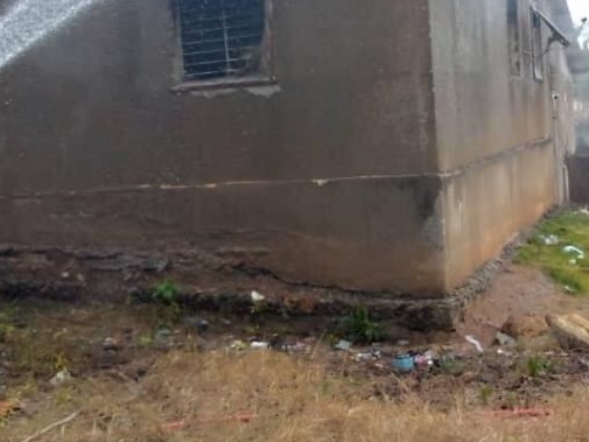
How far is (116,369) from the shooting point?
605 centimetres

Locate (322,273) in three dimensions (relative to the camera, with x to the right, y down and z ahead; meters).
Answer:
(0.21, 0.38, 6.90)

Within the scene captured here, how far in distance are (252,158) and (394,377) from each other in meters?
2.09

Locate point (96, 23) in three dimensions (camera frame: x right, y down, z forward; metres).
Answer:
(-1.56, -1.56, 7.39)

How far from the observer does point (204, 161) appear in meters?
7.20

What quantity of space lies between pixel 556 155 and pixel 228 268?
797 centimetres

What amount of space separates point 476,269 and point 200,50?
2.79 m

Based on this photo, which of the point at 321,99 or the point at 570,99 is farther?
the point at 570,99

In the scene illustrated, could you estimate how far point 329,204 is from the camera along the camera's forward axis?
6813 millimetres

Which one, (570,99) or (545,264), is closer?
(545,264)

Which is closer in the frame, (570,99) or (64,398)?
(64,398)

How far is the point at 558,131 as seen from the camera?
14.3 metres

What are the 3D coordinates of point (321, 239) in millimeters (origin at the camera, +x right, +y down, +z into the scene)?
(199, 132, 6859)

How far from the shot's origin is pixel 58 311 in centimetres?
753

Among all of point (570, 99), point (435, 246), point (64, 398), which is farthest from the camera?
point (570, 99)

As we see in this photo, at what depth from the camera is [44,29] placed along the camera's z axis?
764cm

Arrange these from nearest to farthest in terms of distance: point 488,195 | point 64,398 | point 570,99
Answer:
point 64,398 < point 488,195 < point 570,99

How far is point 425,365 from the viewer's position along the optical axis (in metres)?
6.07

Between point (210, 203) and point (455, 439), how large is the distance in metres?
3.41

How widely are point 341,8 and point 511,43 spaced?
12.0 ft

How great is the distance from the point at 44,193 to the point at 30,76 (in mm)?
958

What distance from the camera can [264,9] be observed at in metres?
6.89

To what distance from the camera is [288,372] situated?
5679 mm
